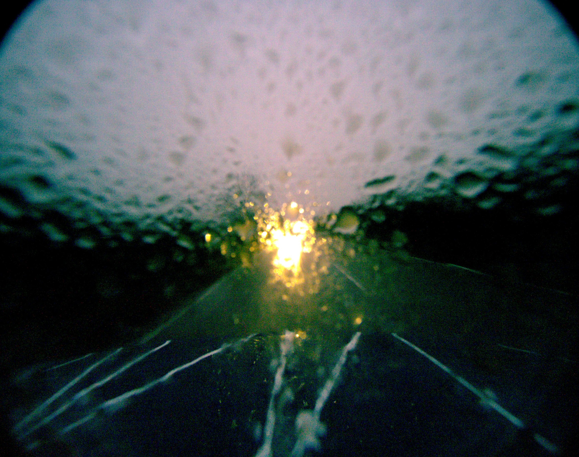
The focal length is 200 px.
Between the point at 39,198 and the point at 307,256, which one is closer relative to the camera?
the point at 39,198

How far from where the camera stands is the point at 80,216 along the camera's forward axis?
20.4 feet

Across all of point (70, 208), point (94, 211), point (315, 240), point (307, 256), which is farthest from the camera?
point (315, 240)

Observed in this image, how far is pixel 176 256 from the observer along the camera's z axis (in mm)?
9809

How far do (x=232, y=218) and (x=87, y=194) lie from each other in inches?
1112

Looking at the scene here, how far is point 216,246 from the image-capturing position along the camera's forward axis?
15853mm

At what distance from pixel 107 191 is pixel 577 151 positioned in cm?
1705

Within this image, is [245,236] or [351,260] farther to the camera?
[245,236]

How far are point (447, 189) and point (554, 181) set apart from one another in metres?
5.27

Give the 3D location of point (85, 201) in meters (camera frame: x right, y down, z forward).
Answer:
(-6.40, -0.92, 6.34)

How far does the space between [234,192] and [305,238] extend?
45.5ft

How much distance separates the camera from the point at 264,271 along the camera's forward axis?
26.3 feet

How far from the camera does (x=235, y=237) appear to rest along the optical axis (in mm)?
22543

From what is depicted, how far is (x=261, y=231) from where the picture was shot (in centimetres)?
5099

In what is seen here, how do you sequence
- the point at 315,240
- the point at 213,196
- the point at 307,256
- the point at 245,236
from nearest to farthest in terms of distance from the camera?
the point at 307,256 < the point at 245,236 < the point at 315,240 < the point at 213,196

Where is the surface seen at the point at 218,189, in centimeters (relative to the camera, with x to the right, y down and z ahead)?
(-1263, -725, 3539)

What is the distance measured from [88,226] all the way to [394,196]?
78.2 ft

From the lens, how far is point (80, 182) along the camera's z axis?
6.41m

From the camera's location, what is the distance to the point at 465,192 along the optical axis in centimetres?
1225

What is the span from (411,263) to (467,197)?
7.23m

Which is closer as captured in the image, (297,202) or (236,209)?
(297,202)

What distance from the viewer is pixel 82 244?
5916 millimetres

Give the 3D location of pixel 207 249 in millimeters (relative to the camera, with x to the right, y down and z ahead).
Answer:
(-5604, 1261, 13701)
